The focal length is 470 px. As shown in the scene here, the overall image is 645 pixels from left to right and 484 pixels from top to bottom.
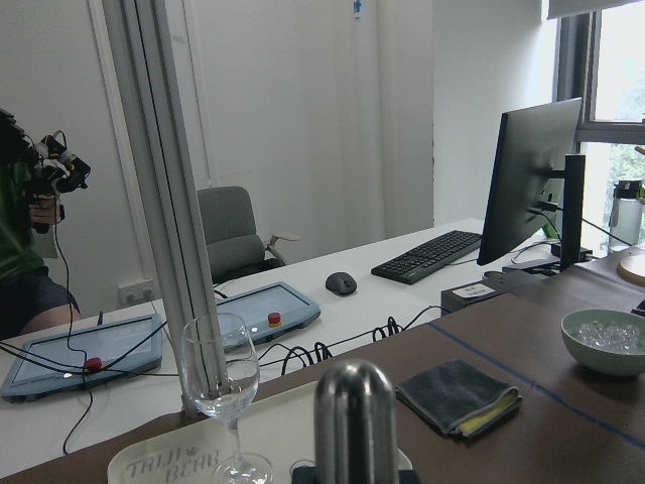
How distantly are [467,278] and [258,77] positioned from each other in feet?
6.13

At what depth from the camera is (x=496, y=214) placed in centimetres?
94.8

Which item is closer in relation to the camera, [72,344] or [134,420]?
[134,420]

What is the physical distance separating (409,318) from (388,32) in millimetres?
1863

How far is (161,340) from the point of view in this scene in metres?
1.06

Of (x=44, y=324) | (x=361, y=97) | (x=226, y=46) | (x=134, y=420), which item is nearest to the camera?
(x=134, y=420)

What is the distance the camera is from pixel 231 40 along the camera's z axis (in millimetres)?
2529

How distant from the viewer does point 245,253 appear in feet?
7.47

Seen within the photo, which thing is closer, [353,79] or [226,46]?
[226,46]

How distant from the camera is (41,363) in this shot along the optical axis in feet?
3.25

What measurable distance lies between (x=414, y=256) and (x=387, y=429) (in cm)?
132.6

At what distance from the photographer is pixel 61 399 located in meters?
0.91

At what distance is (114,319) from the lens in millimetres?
1190

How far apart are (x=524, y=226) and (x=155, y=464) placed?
0.92 m

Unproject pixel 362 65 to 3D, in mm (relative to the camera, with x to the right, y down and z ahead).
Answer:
(221, -1013, 2643)

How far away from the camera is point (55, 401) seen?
2.949ft

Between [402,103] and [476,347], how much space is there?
193.9cm

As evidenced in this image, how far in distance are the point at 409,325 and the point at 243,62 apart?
2.04 meters

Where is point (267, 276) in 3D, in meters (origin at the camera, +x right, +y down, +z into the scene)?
(-0.168, 0.097, 1.422)

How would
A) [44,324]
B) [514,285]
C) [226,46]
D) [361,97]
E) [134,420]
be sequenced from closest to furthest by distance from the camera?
[134,420] → [514,285] → [44,324] → [226,46] → [361,97]

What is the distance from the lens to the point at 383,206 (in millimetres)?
2769

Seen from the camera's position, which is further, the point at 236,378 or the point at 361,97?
the point at 361,97

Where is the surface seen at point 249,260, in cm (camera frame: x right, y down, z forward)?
(-35.9, 7.8, 228.9)
